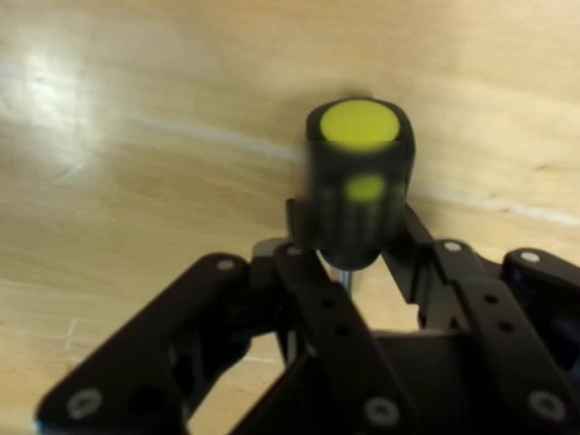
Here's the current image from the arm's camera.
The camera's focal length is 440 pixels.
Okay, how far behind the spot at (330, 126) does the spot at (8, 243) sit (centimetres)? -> Around 6.9 centimetres, I think.
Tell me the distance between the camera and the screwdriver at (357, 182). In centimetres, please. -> The screwdriver at (357, 182) sits about 13.2 centimetres away.
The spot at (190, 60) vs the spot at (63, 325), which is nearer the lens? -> The spot at (190, 60) is closest.
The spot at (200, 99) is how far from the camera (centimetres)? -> 15.5 centimetres.
